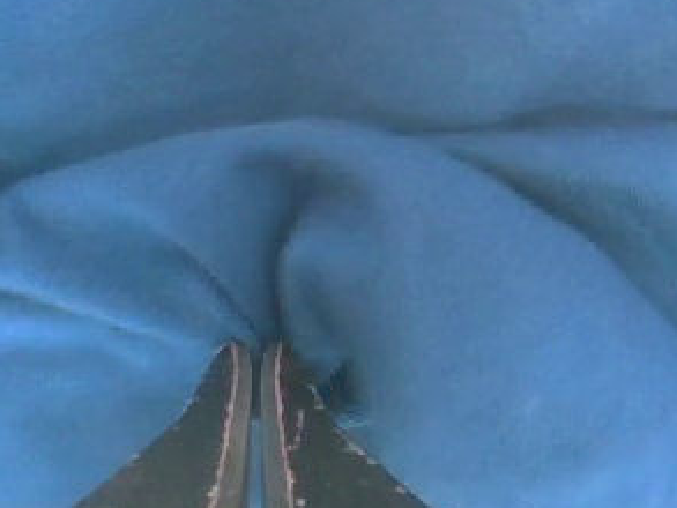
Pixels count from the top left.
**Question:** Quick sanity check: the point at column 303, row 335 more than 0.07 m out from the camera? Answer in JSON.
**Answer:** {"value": true}

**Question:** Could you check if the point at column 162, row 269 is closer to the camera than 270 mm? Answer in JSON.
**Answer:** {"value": true}

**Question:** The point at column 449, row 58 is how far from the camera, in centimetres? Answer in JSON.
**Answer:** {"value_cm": 16.3}

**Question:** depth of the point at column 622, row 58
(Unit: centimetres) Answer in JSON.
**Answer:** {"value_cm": 16.4}

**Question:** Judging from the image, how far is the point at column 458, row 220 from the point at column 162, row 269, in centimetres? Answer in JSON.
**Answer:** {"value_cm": 5.5}

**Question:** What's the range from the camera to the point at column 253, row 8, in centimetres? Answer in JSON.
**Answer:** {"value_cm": 16.3}

